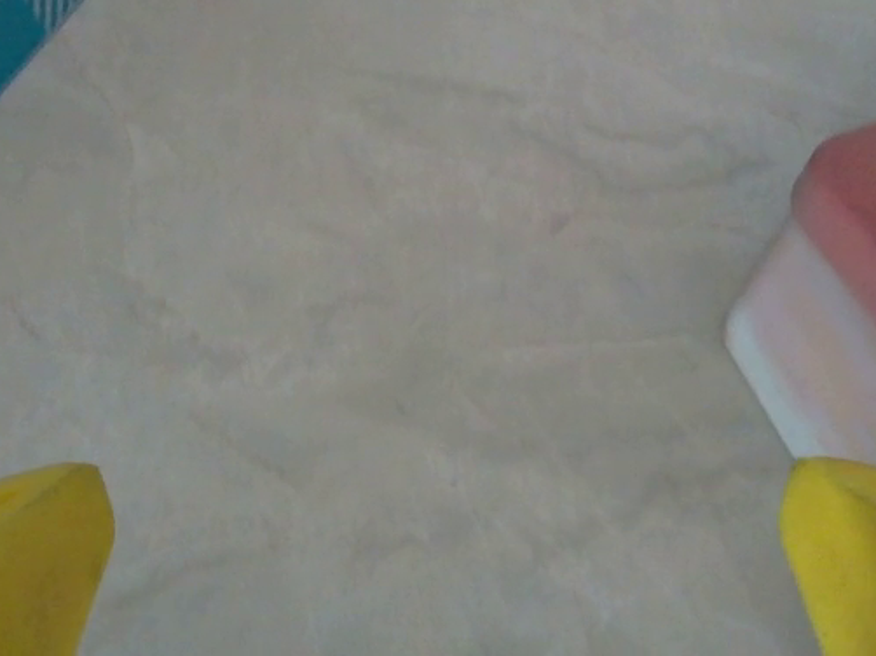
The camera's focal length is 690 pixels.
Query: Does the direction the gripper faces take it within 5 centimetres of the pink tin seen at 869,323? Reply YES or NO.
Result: NO
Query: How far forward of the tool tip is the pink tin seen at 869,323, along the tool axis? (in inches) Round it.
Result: 2
